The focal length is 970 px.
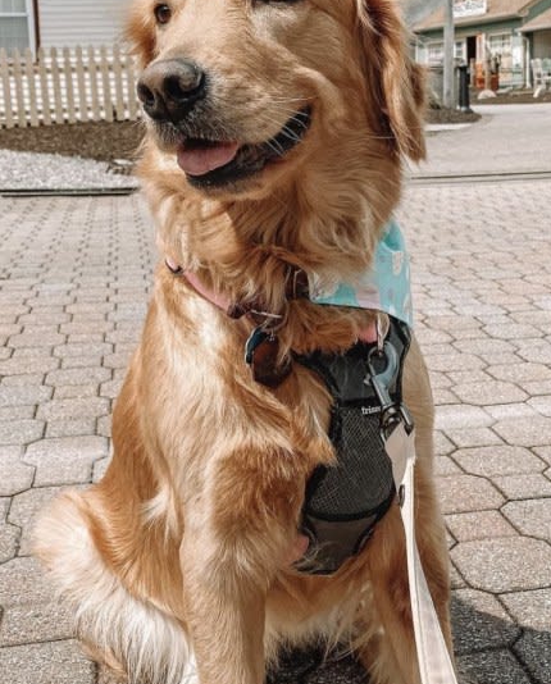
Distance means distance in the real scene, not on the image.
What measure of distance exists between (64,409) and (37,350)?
1.09 meters

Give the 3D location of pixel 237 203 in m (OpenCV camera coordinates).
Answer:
(-0.08, -0.31, 2.15)

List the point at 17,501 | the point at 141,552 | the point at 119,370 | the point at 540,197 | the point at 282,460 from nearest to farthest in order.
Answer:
the point at 282,460, the point at 141,552, the point at 17,501, the point at 119,370, the point at 540,197

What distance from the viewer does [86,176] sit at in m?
13.6

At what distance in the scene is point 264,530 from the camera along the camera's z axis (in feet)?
6.46

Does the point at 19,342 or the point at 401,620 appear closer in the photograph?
the point at 401,620

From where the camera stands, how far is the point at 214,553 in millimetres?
1943

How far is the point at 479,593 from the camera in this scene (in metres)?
2.97

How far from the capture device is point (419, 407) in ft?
7.23

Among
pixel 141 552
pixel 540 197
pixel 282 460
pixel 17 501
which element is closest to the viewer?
pixel 282 460

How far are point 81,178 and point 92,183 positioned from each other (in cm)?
57

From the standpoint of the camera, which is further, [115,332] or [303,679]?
[115,332]

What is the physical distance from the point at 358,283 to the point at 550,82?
130 feet

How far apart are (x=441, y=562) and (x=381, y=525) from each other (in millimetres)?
177

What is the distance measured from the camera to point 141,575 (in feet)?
8.12

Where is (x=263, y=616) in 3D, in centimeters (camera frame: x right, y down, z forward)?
(-2, 57, 205)

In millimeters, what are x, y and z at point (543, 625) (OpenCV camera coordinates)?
(770, 813, 2775)

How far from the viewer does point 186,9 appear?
88.5 inches

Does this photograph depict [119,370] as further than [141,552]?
Yes

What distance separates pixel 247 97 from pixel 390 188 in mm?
463

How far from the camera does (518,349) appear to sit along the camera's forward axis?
5.50 m

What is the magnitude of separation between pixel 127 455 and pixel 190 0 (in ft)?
3.67

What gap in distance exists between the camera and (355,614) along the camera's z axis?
2.50 metres
